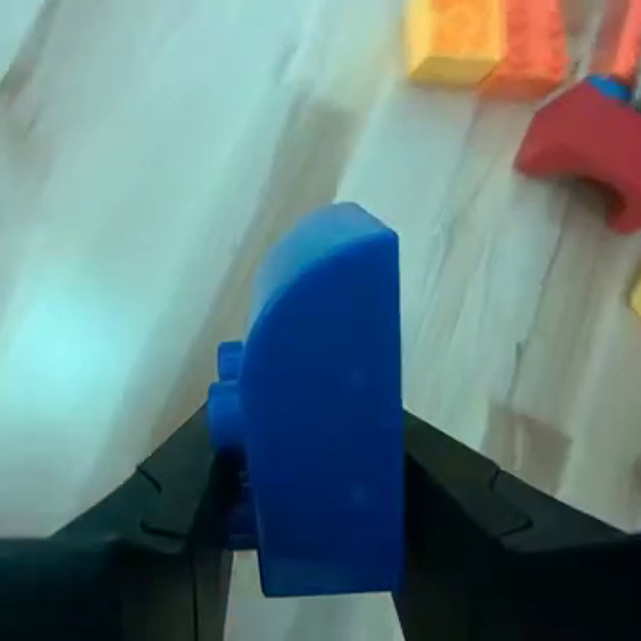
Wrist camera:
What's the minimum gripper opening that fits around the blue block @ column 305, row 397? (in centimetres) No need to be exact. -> 3
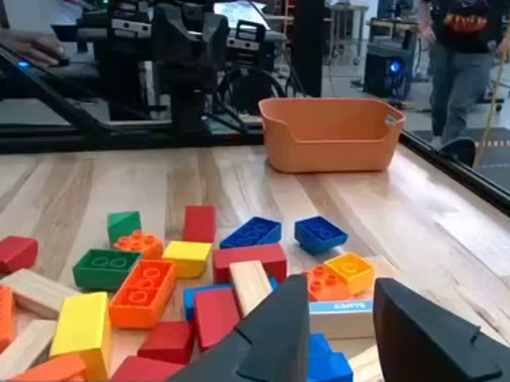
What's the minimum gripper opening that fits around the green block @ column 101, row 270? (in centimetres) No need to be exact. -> 5
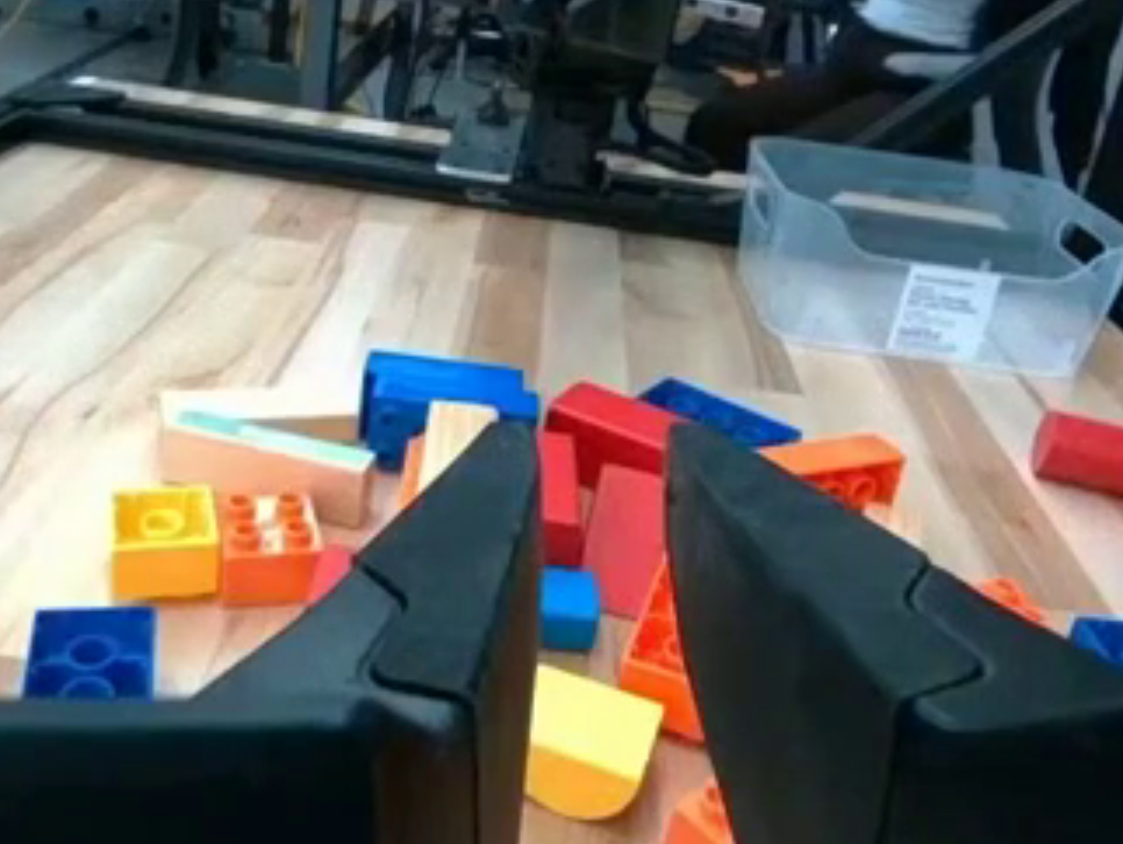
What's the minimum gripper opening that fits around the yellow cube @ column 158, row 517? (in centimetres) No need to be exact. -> 3
